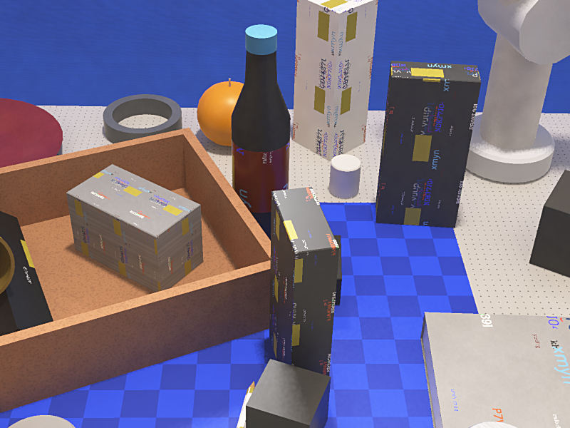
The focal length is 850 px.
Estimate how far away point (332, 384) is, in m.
0.75
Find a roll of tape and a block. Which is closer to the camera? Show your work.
Roll of tape: pixel (140, 108), depth ≈ 111.8 cm
Block: pixel (288, 398), depth ≈ 66.9 cm
Compare the depths: 66.9 < 111.8
Closer to the camera: block
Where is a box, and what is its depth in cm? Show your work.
Location: (425, 142)
Edges: (383, 139), (468, 148)
Apparent size = √((468 - 383)² + (148 - 139)²) = 85 px
Real size ≈ 8.9 cm
Depth = focal length × real size / apparent size = 850 × 8.9 / 85 = 89.0 cm
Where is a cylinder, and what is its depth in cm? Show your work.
Location: (345, 176)
Edges: (342, 198), (346, 154)
Apparent size = √((346 - 342)² + (198 - 154)²) = 44 px
Real size ≈ 5.1 cm
Depth = focal length × real size / apparent size = 850 × 5.1 / 44 = 98.5 cm
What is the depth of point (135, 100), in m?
1.11
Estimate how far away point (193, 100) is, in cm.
124.5
